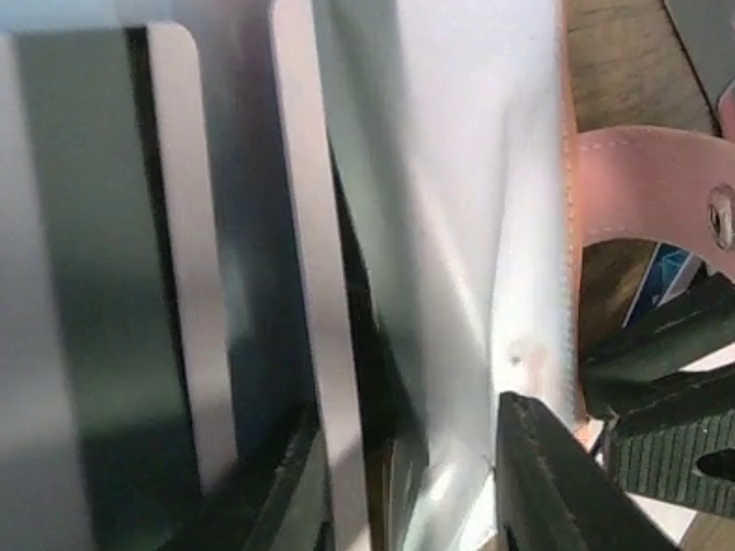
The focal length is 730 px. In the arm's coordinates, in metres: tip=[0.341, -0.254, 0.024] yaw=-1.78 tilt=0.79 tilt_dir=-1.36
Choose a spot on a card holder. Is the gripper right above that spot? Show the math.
Card holder: at (441, 96)
Spot straight below the gripper: (385, 427)
Gap right in the picture ≈ 0.011 m
Gap up in the picture ≈ 0.044 m
Picture right, in the arm's axes = (cos(yaw), sin(yaw)) = (cos(-1.78), sin(-1.78)) = (-0.208, -0.978)
Picture up, in the arm's axes = (-sin(yaw), cos(yaw)) = (0.978, -0.208)
Move = gap right * picture right + gap up * picture up = 0.011 * (-0.208, -0.978) + 0.044 * (0.978, -0.208) = (0.041, -0.020) m
Goal = tip + move = (0.341, -0.254) + (0.041, -0.020) = (0.382, -0.274) m
Distance to move = sqrt(0.041^2 + (-0.020)^2) = 0.046 m
Lined up (within 0.02 m)? 0.046 >= 0.02, so no
